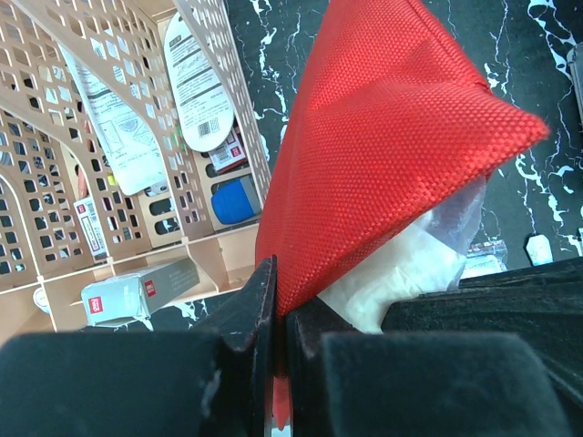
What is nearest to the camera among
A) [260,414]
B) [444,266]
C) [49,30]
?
[260,414]

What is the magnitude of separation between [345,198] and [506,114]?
0.038m

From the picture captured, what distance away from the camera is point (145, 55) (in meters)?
0.357

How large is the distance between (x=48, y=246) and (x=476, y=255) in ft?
1.554

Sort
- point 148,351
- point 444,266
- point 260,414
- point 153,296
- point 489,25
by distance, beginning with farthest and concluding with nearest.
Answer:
point 489,25
point 153,296
point 444,266
point 260,414
point 148,351

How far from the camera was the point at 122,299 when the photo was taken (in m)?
0.286

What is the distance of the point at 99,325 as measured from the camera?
0.298m

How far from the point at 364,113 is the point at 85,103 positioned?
1.221 feet

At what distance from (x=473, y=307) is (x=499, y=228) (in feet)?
1.112

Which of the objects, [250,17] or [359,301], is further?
[250,17]

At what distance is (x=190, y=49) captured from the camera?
0.385m

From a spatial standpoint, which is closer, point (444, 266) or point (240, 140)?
point (444, 266)

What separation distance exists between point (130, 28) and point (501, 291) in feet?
1.243

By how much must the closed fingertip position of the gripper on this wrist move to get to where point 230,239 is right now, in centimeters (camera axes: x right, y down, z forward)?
(-6.1, 0.3, 26.9)

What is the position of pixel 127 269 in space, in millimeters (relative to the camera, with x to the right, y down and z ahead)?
(-162, 50, 366)

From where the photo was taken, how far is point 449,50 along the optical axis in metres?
0.098

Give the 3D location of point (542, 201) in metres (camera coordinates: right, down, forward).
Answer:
(0.273, -0.021, 0.374)

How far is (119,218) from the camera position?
391mm

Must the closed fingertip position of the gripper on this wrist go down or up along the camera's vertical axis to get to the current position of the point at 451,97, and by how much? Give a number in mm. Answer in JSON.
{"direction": "up", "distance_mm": 47}

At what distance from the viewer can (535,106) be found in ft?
1.212

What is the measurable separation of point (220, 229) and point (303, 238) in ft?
1.085

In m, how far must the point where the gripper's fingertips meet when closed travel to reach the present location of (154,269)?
0.211

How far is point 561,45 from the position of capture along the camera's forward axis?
0.362m

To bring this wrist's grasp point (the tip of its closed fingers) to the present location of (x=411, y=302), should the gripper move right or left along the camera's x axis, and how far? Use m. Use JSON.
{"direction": "right", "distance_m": 0.041}

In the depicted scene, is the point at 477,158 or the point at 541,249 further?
the point at 541,249

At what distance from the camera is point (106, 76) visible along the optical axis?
270mm

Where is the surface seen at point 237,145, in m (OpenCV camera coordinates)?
(-0.052, -0.083, 0.391)
